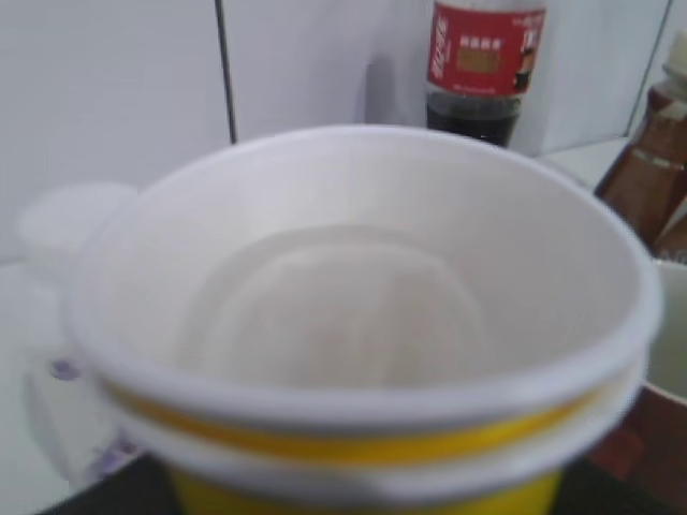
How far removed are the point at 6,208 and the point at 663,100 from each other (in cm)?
37.1

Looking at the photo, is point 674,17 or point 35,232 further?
point 674,17

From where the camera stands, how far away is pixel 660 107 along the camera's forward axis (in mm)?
244

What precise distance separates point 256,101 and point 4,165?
0.158m

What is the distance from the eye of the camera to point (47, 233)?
167 mm

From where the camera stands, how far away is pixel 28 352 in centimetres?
16.9

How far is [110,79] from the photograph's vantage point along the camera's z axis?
321mm

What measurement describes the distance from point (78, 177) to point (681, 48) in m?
0.340

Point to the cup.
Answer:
[354,323]

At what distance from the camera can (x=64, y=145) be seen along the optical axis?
1.082 feet

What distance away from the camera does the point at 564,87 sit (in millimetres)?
470

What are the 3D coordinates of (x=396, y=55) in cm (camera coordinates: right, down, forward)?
(3.9, -13.5, 38.8)

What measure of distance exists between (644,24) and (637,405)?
0.425 m

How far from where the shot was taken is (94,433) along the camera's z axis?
18.4 cm

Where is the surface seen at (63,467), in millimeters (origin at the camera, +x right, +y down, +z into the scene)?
(-120, 98, 228)

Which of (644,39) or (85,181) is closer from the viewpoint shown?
(85,181)

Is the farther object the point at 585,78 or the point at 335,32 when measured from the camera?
the point at 585,78

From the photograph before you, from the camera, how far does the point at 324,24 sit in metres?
0.355
